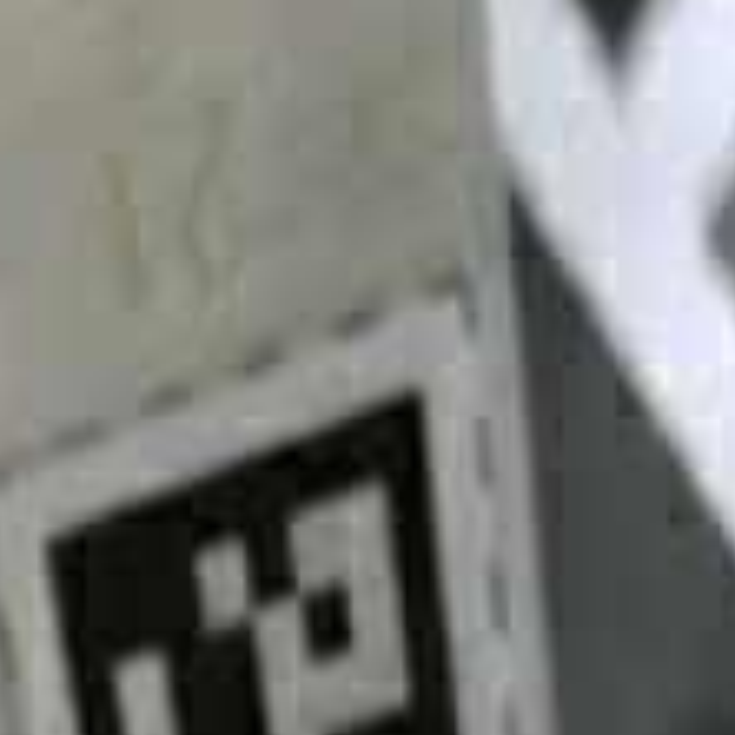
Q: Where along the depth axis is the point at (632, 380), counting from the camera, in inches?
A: 5.2 in
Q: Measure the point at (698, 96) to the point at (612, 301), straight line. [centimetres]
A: 1.6 cm
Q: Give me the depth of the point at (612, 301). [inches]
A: 5.2 in
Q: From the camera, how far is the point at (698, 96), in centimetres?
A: 12.8 cm
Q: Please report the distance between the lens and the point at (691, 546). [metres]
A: 0.138 m
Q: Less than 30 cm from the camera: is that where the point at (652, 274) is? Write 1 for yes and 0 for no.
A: 1
